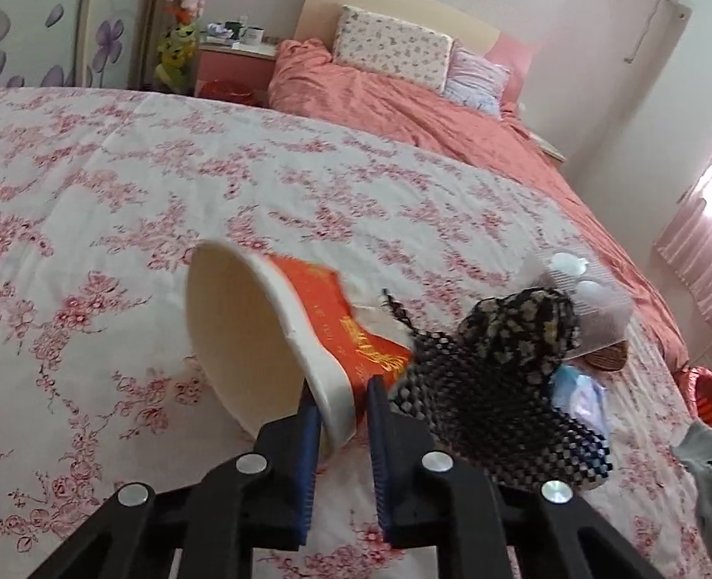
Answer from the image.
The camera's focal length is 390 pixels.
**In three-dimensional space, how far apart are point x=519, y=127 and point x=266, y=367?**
97 in

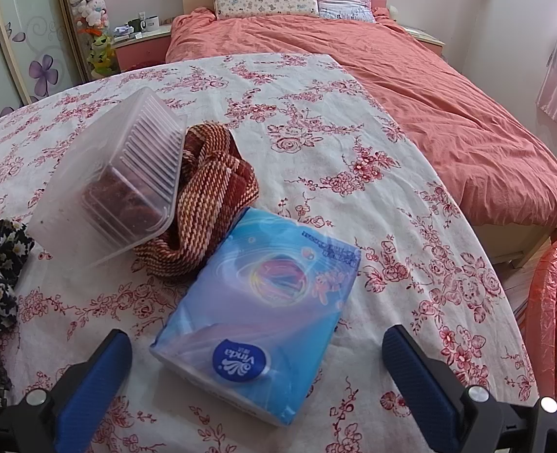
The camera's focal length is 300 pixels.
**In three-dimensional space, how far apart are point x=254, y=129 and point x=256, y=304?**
6 in

